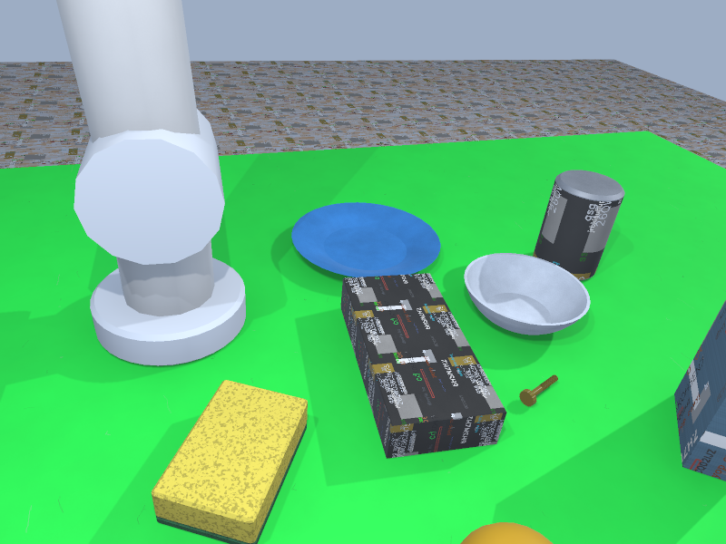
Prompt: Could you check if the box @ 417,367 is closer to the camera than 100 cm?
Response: yes

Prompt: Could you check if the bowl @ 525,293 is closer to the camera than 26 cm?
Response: no

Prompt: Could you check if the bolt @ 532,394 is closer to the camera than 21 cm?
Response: no

